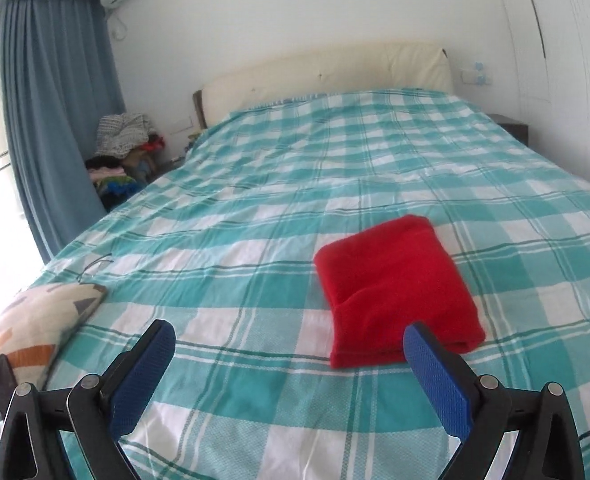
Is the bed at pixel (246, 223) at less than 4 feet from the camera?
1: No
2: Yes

2

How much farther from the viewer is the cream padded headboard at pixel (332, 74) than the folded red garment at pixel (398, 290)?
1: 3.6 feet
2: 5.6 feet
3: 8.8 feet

1

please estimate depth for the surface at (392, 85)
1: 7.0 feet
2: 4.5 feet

2

